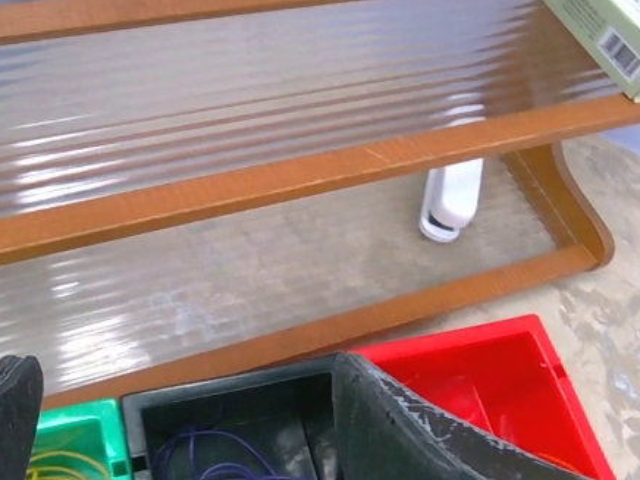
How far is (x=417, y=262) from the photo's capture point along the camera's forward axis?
49.5cm

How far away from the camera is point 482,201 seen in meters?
0.54

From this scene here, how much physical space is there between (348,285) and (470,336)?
0.12 meters

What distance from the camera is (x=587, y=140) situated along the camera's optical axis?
0.62m

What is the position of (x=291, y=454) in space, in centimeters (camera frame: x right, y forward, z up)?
(-1.8, 38.1, -13.0)

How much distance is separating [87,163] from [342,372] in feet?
1.14

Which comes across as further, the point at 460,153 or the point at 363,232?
the point at 363,232

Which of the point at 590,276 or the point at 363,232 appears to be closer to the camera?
the point at 363,232

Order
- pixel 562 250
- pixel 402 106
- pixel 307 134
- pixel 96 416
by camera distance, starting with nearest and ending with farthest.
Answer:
pixel 96 416 < pixel 402 106 < pixel 307 134 < pixel 562 250

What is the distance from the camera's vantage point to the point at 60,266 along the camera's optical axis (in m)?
0.41

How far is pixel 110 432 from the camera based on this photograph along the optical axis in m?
0.29

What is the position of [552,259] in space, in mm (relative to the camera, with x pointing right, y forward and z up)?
(171, 505, -15)

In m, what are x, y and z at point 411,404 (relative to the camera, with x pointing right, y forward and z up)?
(0.015, 0.110, -0.028)

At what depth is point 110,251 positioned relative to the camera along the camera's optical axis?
424mm

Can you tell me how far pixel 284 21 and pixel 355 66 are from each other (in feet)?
0.34

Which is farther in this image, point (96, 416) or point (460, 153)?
point (460, 153)

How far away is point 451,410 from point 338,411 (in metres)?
0.30

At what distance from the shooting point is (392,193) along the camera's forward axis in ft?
1.71

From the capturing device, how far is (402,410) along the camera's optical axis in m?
0.11

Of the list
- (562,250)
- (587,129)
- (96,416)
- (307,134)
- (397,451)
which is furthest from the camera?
(562,250)

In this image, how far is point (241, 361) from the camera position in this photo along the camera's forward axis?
38.8 cm

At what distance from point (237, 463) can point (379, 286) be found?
170mm

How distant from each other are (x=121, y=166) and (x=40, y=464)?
216 millimetres
